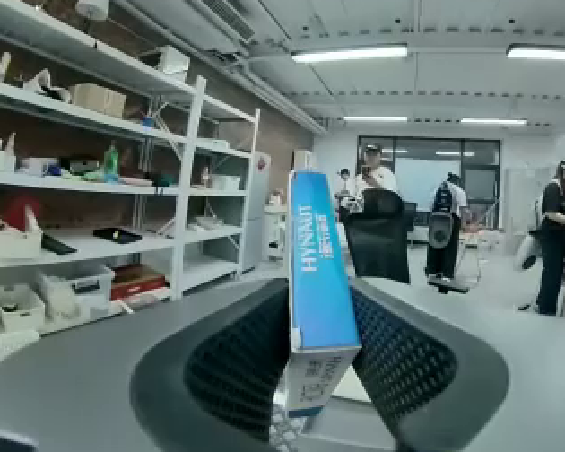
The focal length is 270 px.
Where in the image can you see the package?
[321, 287]

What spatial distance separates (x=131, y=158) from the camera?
7.718 ft

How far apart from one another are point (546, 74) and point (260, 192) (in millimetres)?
4292

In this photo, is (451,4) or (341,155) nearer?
(451,4)

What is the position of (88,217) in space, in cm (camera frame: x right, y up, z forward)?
(-161.2, -1.4, 209.8)

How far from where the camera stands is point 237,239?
326.4 centimetres

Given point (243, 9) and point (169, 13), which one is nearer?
point (169, 13)

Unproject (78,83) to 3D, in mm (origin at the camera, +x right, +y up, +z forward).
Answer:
(-1643, 982, 1682)

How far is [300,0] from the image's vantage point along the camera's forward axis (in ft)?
6.387

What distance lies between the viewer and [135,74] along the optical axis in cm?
170.3

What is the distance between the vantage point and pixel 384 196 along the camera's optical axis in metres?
1.517

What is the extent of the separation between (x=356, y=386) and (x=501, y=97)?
505.8cm

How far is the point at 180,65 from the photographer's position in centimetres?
189.6

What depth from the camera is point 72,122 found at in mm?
1737

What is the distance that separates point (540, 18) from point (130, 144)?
4127 mm

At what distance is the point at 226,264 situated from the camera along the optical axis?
317.5cm

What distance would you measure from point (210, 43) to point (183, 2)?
718 millimetres

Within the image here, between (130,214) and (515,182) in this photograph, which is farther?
(515,182)
